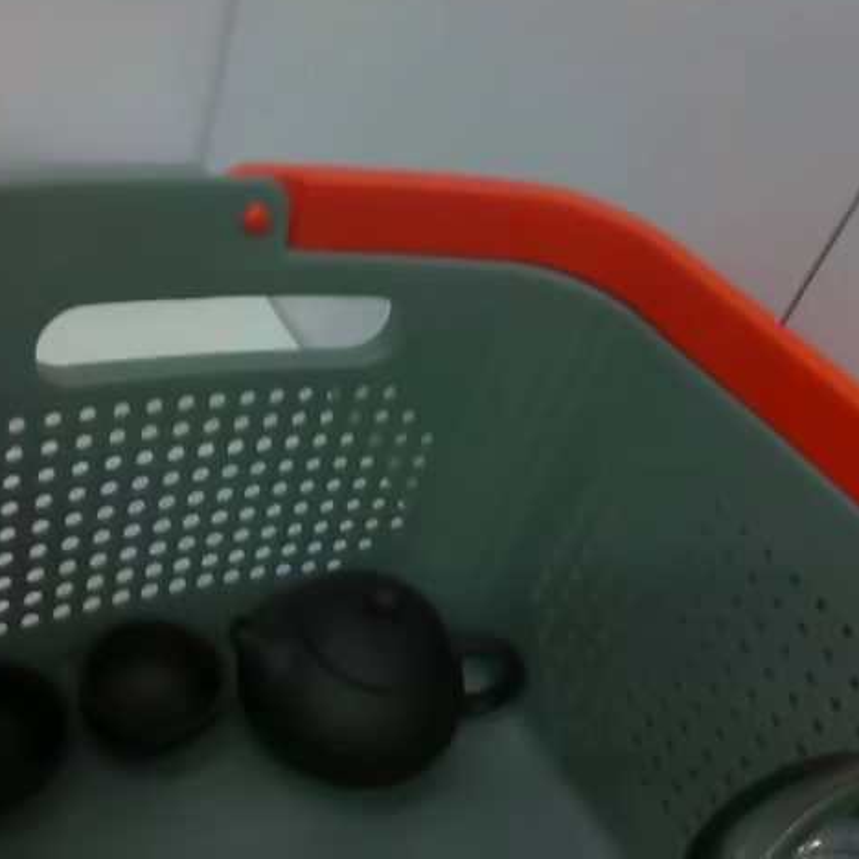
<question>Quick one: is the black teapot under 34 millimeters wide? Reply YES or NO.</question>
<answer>NO</answer>
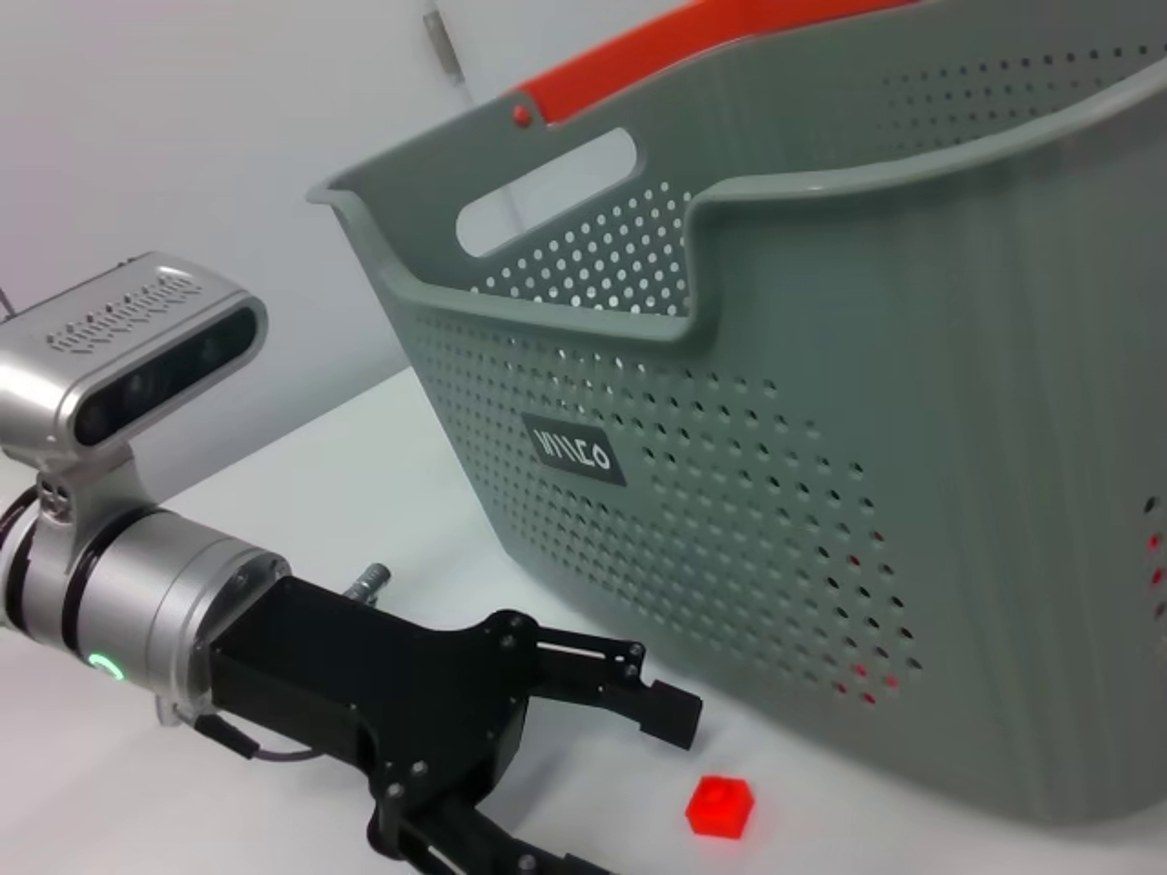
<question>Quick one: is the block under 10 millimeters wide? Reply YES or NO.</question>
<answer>NO</answer>
